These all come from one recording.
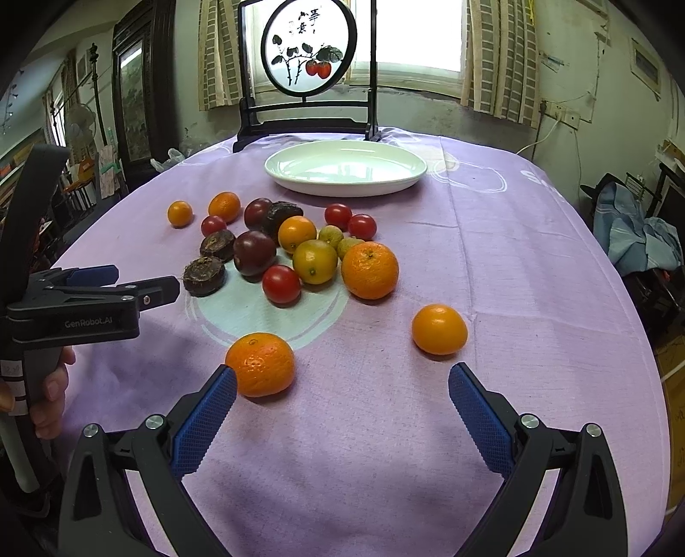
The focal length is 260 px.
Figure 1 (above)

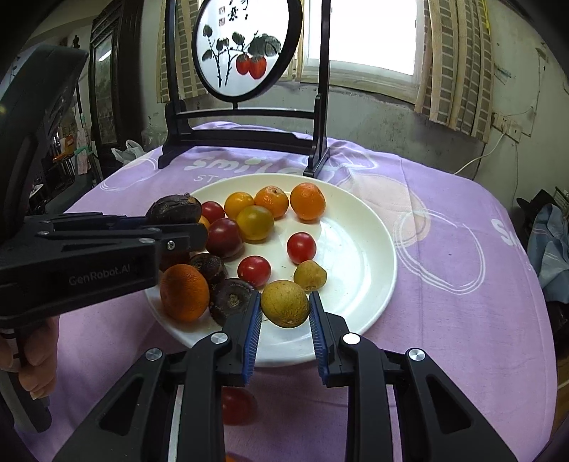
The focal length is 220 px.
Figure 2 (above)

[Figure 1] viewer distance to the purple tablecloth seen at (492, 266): 9.3 inches.
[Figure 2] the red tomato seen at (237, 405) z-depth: 4.3 inches.
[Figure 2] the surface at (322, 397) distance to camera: 5.1 inches.
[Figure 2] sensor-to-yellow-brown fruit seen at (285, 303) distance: 4.1 inches.
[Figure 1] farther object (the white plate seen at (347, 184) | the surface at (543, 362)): The white plate seen at (347, 184).
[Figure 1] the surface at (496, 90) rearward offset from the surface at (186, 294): 16.1 inches.
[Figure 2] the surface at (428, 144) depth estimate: 29.3 inches.
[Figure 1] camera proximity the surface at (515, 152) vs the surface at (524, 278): The surface at (524, 278).
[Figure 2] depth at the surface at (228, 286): 6.5 inches.
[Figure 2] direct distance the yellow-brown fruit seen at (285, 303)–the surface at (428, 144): 39.8 inches.
